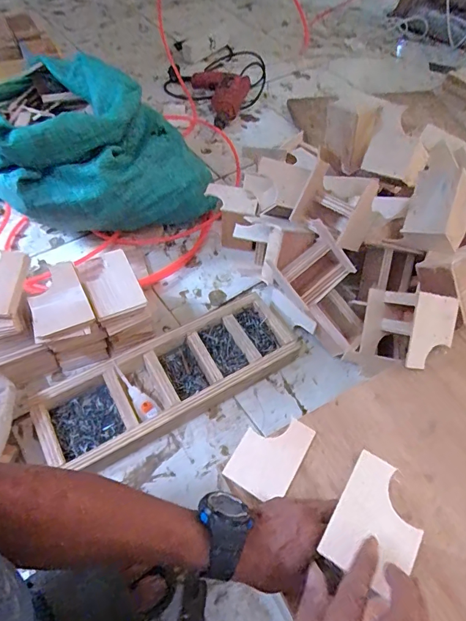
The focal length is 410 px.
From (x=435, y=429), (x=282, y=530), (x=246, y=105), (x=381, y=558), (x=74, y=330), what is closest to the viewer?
(x=381, y=558)

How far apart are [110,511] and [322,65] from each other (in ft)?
4.241

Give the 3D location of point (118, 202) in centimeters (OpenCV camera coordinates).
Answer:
(-20.4, -19.2, 72.3)

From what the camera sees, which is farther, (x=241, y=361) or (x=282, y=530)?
(x=241, y=361)

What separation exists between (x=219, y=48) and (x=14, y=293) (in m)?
1.042

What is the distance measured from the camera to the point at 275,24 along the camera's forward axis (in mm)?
1344

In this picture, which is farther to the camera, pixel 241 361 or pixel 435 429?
pixel 241 361

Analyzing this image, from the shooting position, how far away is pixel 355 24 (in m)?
1.344

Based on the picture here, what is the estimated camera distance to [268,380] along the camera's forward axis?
2.200 ft

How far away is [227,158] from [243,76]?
271 millimetres

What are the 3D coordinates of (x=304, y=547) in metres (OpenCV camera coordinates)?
(0.063, 0.210, 0.359)

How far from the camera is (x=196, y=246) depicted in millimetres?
820

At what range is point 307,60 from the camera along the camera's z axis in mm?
1222

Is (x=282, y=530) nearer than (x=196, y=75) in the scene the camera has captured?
Yes

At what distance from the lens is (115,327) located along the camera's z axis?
0.606 m

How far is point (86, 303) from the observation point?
569mm

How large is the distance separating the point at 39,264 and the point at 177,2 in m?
1.049

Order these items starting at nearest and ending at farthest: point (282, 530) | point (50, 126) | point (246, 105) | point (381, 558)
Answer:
1. point (381, 558)
2. point (282, 530)
3. point (50, 126)
4. point (246, 105)

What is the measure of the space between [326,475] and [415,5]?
1578mm

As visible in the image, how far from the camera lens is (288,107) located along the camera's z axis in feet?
3.715

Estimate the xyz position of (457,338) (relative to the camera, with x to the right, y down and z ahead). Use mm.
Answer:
(314, 40, 567)

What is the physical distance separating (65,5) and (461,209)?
130.9 cm

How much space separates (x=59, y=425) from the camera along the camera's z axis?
1.953 ft
